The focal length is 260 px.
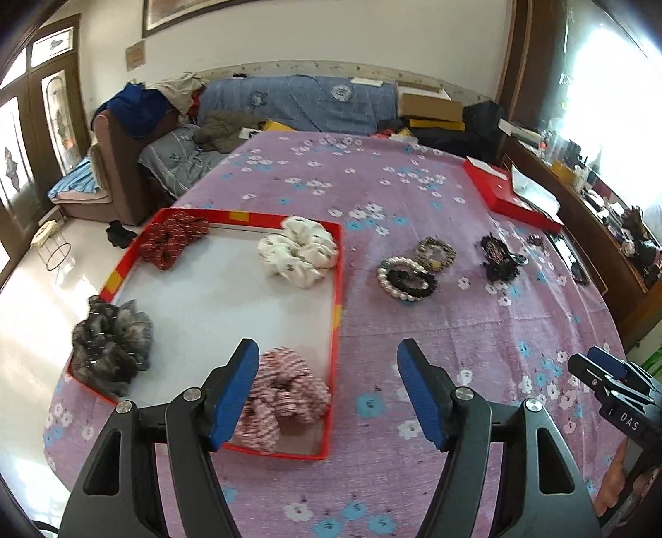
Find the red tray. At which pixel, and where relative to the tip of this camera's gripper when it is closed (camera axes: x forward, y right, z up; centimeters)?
[336,315], offset (9.9, 0.7, 0.0)

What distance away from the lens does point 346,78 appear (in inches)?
51.86

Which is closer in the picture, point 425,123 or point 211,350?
point 211,350

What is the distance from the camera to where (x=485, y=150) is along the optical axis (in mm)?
1116

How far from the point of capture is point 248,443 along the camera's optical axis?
0.467 feet

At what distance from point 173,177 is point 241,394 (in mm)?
1581

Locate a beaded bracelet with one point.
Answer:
(437, 253)

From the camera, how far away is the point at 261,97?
1.37 metres

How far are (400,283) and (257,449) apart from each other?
0.22 m

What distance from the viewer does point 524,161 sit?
0.80 meters

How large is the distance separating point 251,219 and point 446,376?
298 mm

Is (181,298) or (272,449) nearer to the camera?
(272,449)

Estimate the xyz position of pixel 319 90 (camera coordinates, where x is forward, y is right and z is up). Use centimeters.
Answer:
(131.7, -6.3, 119.2)

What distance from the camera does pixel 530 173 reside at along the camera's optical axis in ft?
2.47

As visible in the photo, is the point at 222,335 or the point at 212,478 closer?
the point at 212,478

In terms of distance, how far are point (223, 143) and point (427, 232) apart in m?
1.53

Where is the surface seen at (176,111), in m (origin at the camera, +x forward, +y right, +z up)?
(1.347, -1.140, 1.234)

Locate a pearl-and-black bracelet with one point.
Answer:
(406, 278)

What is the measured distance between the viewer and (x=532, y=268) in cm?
33.3

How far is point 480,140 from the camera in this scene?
108.8 cm
